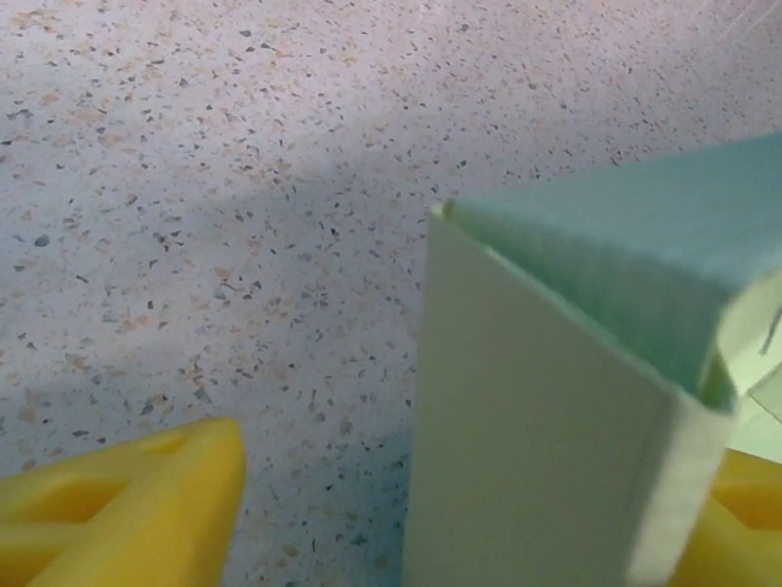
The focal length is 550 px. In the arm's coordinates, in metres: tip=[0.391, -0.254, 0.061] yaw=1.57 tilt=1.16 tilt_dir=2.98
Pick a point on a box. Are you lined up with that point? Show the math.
Box: pixel (553, 403)
Going straight down, the gripper lands at: (418, 448)
Gap right in the image ≈ 0.002 m
Gap up in the image ≈ -0.006 m (measured in the arm's xy plane; from this camera angle, the point appears above the landing spot)
Image right, in the arm's axes = (cos(yaw), sin(yaw)) = (cos(1.57), sin(1.57)) = (0.001, 1.000)
Image up, in the arm's axes = (-sin(yaw), cos(yaw)) = (-1.000, 0.001)
Move = gap right × image right + gap up × image up = 0.002 × (0.001, 1.000) + (-0.006) × (-1.000, 0.001) = (0.006, 0.002) m
New position = tip + move = (0.391, -0.254) + (0.006, 0.002) = (0.397, -0.252) m
Distance to move = √(0.006² + 0.002²) = 0.006 m
Lined up (within 0.02 m)? 0.006 < 0.02, so yes
